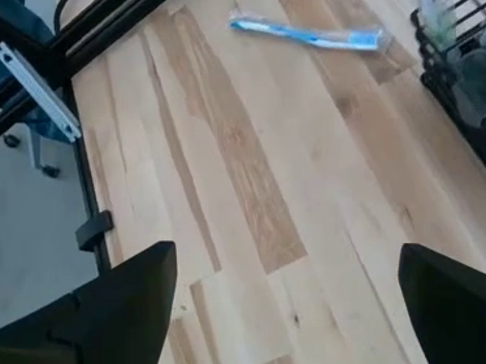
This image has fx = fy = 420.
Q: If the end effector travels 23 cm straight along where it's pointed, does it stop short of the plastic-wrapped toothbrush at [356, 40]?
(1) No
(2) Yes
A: (2) Yes
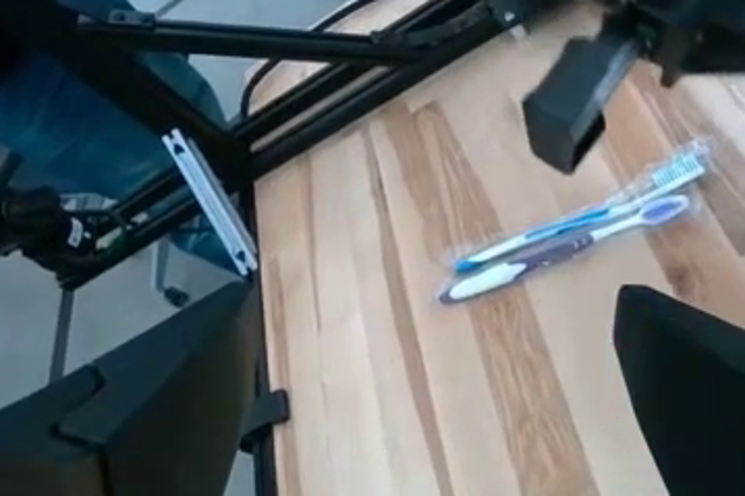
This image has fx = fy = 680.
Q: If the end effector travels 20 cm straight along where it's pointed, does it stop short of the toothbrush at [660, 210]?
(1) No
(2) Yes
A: (2) Yes
